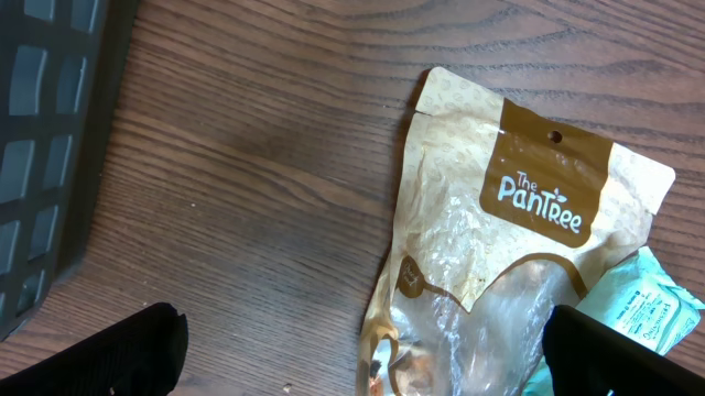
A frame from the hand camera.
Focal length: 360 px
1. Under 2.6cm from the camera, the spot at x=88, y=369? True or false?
False.
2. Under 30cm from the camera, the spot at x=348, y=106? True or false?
True.
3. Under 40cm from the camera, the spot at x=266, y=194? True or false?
True.
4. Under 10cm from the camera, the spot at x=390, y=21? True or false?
False.
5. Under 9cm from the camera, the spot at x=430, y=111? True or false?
False.
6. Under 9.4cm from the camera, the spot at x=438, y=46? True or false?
False.
